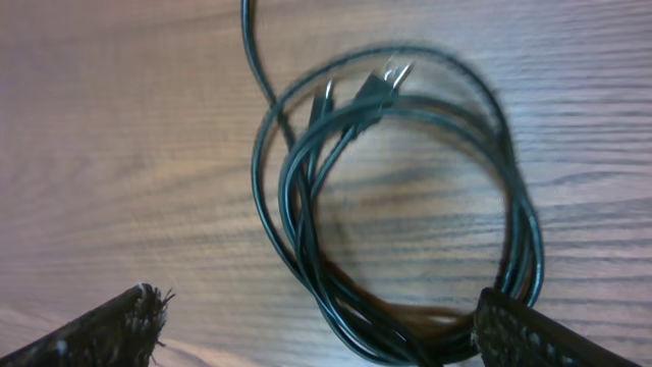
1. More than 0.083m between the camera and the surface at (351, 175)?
Yes.
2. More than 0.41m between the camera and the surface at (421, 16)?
No.
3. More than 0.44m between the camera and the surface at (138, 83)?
No.
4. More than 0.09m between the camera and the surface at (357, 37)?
Yes.
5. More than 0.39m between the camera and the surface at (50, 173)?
No.
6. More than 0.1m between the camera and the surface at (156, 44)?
Yes.
